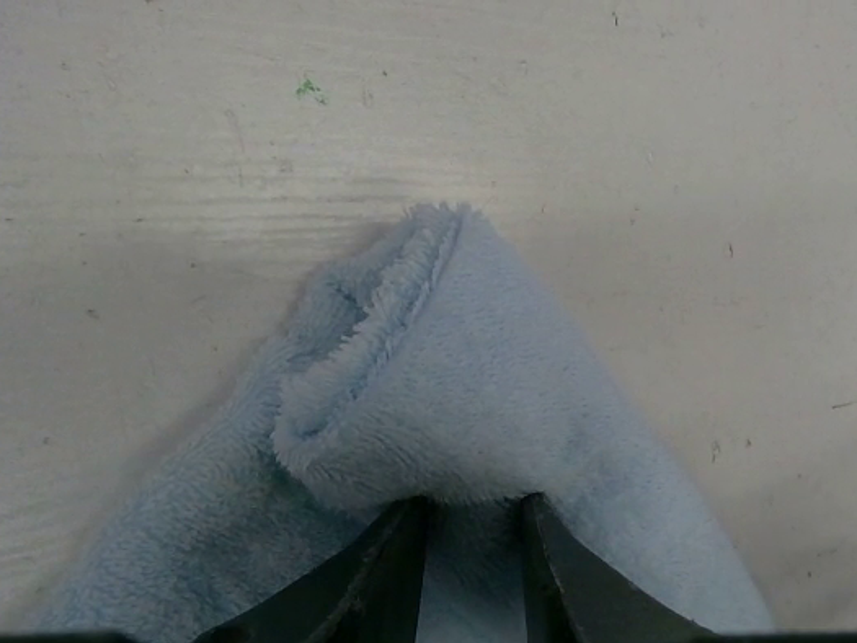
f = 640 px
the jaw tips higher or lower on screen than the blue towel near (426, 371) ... lower
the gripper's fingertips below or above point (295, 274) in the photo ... below
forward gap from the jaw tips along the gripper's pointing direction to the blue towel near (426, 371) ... 0.014 m
